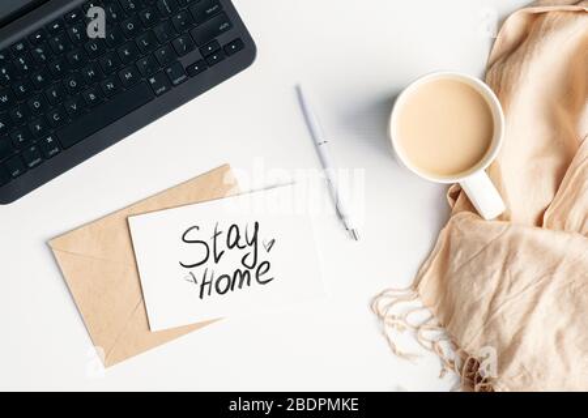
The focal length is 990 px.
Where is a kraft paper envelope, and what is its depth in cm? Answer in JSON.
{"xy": [118, 271], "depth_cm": 85.9}
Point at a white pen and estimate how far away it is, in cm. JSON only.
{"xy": [326, 161], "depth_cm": 84.8}
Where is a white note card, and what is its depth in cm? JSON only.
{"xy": [225, 259], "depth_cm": 86.0}
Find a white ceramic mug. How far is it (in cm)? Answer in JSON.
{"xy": [473, 174], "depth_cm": 80.3}
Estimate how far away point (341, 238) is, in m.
0.859
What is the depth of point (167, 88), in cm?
81.0
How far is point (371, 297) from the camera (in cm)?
85.9
